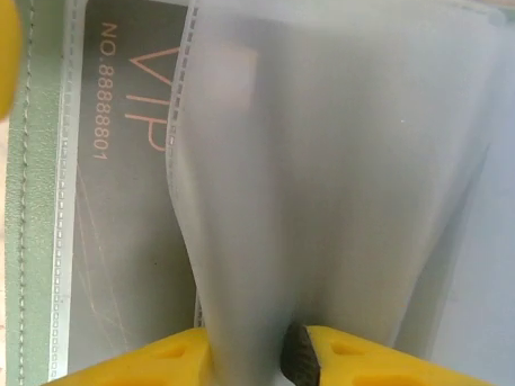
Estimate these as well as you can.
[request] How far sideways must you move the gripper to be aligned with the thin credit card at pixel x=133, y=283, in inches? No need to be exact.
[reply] Estimate: 1 inch left.
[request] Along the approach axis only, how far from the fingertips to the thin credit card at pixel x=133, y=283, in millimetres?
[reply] Still 6 millimetres.
